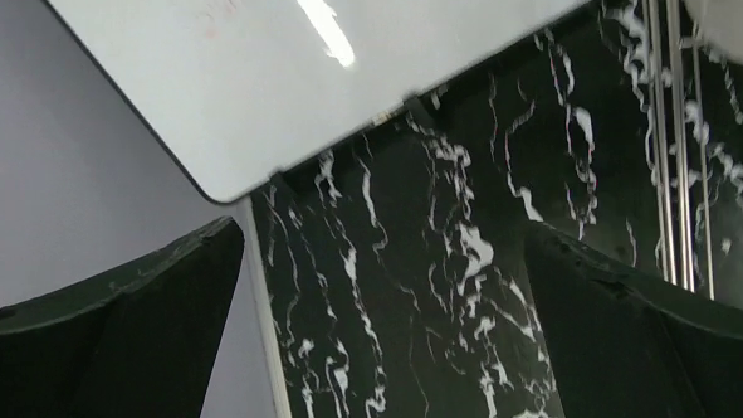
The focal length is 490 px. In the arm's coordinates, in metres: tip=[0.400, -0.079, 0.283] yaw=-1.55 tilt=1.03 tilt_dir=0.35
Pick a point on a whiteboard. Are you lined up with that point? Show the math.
Whiteboard: pixel (265, 1)
Where the gripper would land if it went straight down: (550, 215)
Error right in the picture: about -0.194 m
Error up in the picture: about 0.166 m
Picture right, in the arm's axes = (cos(yaw), sin(yaw)) = (cos(-1.55), sin(-1.55)) = (0.021, -1.000)
Picture up, in the arm's axes = (-sin(yaw), cos(yaw)) = (1.000, 0.021)
Move = error right * picture right + error up * picture up = -0.194 * (0.021, -1.000) + 0.166 * (1.000, 0.021) = (0.162, 0.197) m
Target = tip + move = (0.400, -0.079) + (0.162, 0.197) = (0.562, 0.118) m
Length of the move = sqrt(0.162^2 + 0.197^2) = 0.255 m
Lined up (within 0.02 m)? 0.255 >= 0.02, so no
